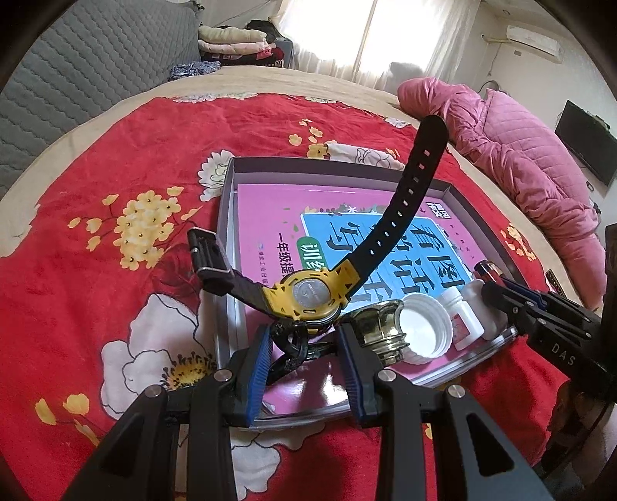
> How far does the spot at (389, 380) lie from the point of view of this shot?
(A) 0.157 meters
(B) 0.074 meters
(B) 0.074 meters
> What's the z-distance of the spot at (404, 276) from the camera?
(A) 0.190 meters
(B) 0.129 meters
(A) 0.190 meters
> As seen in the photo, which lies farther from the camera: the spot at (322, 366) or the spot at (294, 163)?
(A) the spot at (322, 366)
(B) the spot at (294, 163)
(B) the spot at (294, 163)
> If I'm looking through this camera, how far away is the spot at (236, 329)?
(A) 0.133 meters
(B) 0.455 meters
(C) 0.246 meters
(A) 0.133 meters
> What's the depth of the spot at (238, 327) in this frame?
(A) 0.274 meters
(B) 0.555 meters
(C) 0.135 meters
(C) 0.135 meters
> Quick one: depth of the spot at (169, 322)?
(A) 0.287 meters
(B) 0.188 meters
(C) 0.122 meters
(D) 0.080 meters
(C) 0.122 meters
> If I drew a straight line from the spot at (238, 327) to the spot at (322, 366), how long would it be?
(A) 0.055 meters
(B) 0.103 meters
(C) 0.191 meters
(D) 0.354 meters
(A) 0.055 meters
